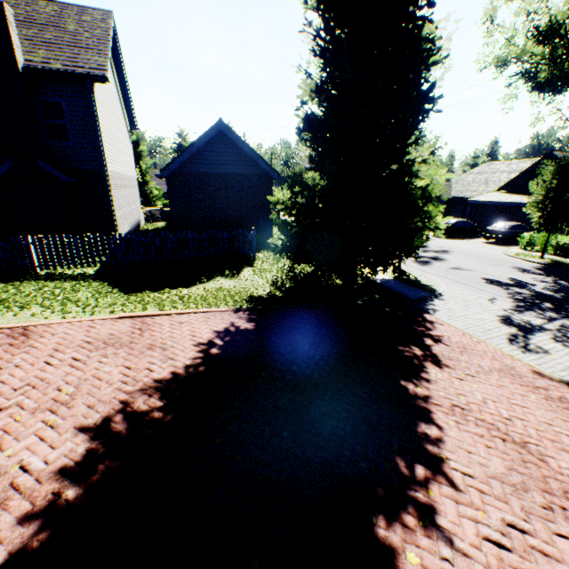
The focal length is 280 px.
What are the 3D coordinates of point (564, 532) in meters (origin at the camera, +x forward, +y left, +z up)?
(3.37, -3.32, -2.94)

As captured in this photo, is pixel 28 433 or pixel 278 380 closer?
pixel 28 433

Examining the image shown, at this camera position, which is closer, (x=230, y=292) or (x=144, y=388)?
(x=144, y=388)

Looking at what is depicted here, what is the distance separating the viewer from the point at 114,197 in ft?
42.7

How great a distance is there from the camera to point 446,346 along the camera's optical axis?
7.95 m

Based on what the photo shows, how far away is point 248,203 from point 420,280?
9.47 metres

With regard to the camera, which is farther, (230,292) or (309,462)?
(230,292)

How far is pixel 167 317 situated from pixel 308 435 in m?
5.13

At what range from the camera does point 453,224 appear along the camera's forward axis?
2622 cm

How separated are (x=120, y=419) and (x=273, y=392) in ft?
8.01

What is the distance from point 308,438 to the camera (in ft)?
14.0

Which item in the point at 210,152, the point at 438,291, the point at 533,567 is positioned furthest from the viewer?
the point at 210,152

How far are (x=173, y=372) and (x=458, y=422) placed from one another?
5.27 meters

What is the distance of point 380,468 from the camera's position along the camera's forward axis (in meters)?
3.90

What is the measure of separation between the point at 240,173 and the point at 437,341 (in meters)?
11.5

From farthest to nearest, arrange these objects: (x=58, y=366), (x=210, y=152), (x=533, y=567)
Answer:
(x=210, y=152)
(x=58, y=366)
(x=533, y=567)

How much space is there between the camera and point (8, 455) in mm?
3570

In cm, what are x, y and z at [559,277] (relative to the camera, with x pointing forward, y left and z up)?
(1486, -1437, 35)

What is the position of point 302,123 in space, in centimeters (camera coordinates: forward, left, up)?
(1002, -64, 568)

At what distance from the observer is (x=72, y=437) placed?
3.90m

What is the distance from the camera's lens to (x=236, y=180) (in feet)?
47.0

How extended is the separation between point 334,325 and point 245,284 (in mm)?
4290

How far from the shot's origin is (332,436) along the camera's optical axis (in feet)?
14.3
